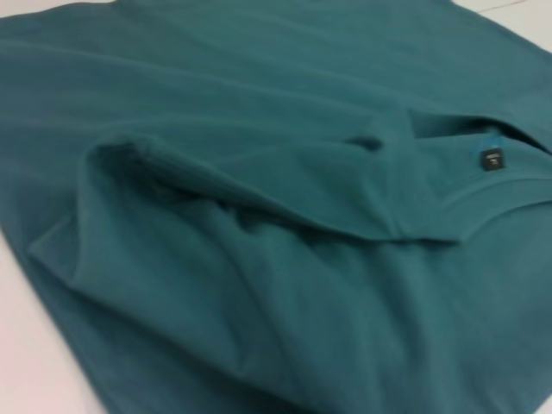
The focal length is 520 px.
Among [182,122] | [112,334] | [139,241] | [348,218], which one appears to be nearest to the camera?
[112,334]

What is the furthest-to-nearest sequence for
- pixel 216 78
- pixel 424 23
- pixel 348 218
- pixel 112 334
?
pixel 424 23 > pixel 216 78 > pixel 348 218 > pixel 112 334

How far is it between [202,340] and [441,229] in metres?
0.162

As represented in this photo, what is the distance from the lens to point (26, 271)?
0.247 meters

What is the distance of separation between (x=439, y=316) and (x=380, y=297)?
0.030 metres

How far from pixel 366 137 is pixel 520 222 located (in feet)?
0.367

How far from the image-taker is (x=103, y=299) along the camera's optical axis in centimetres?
23.4

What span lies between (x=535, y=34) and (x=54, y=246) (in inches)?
21.38

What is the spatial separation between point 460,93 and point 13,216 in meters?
0.346

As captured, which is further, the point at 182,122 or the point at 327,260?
the point at 182,122

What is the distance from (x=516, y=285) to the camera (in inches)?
11.52

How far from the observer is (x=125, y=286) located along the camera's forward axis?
23.7 cm

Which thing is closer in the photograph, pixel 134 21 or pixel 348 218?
pixel 348 218

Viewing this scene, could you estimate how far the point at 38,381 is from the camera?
21.2 centimetres

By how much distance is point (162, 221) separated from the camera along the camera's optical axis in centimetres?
27.4

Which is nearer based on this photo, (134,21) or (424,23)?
(134,21)

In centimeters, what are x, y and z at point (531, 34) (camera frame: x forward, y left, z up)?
(57.1, -28.1, 19.0)

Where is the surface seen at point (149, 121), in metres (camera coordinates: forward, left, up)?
(0.340, 0.078, 0.058)

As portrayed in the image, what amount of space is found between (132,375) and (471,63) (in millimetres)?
412

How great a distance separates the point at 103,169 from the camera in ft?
0.937

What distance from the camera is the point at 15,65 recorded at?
359 millimetres

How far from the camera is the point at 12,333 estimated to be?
0.225m

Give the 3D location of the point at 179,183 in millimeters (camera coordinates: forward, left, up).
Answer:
(290, 50, 15)
